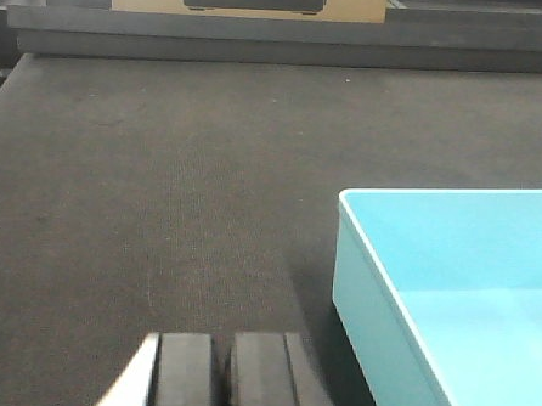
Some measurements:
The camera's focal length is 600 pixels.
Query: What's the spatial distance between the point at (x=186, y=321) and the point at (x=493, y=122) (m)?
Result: Close to 0.592 meters.
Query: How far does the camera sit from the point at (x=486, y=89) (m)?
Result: Around 1.006 meters.
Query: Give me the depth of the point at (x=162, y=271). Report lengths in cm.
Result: The camera is 51.8 centimeters from the point at (x=162, y=271).
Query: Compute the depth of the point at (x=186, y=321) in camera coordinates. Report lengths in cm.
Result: Its depth is about 46.6 centimeters.
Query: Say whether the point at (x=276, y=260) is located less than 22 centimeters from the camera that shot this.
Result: No
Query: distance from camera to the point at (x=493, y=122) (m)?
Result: It's roughly 0.877 meters from the lens.
